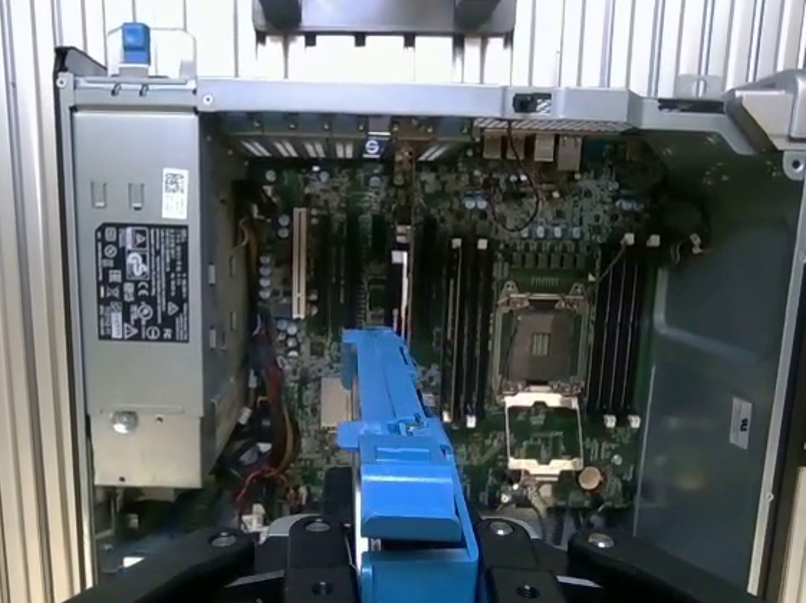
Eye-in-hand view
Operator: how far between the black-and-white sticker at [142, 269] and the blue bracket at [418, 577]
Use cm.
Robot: 25.0
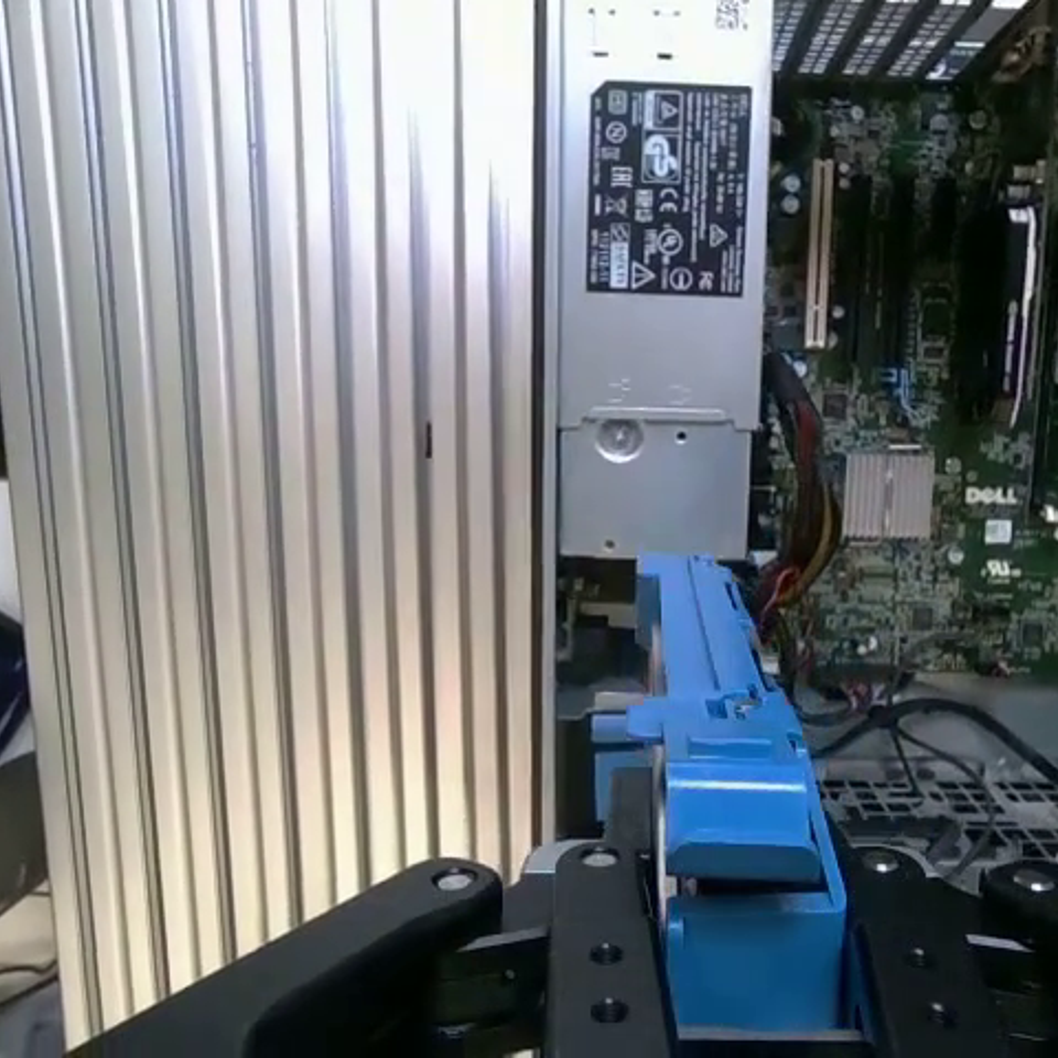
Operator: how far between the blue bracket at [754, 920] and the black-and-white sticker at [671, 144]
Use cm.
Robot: 24.7
